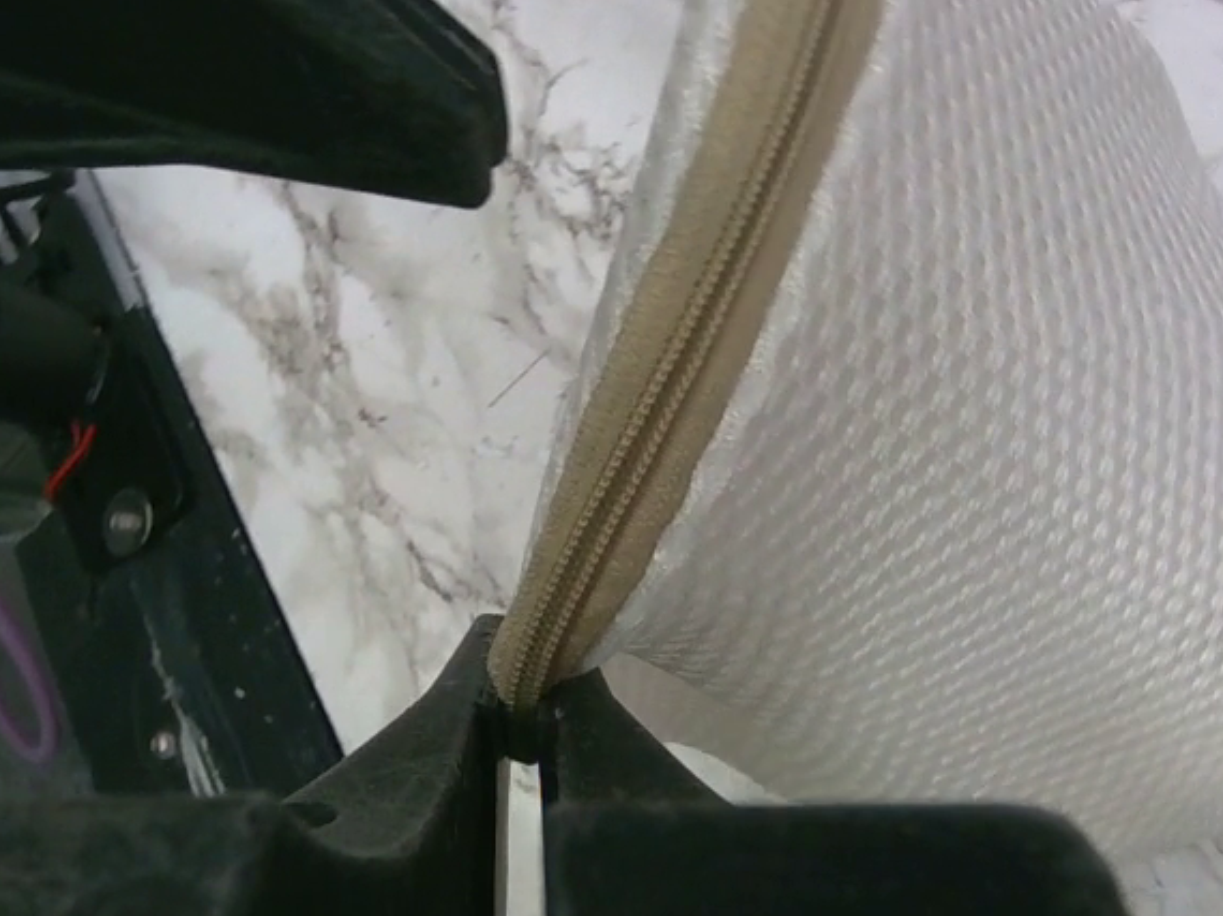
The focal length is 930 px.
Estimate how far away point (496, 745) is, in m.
0.100
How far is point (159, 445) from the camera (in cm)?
41.5
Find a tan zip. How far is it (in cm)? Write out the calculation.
Location: (685, 361)
Opposite edges: (619, 328), (739, 375)
Span in the image = √((739 - 619)² + (375 - 328)²) = 129 px
Actual span ≈ 1.3 cm
Depth = focal length · actual span / span in the image = 930 · 1.3 / 129 = 9.4 cm
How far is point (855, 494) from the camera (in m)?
0.120
